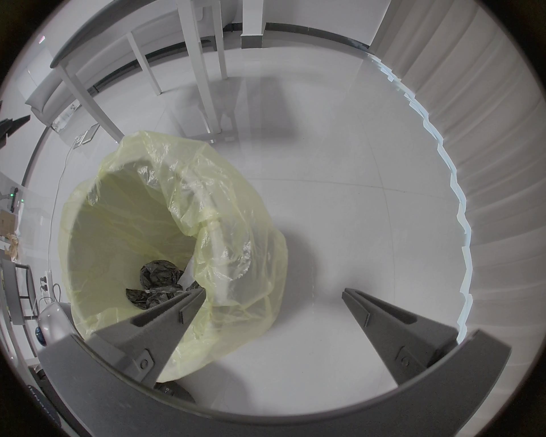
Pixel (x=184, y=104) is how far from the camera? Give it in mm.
Somewhere near 440 mm.
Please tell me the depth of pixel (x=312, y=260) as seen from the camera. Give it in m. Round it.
Roughly 0.34 m.
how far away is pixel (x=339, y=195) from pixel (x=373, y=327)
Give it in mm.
I'd say 373 mm.
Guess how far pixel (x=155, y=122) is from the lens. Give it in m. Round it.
The depth is 0.41 m.
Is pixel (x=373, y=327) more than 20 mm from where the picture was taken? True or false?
true
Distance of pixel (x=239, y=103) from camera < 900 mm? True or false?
true
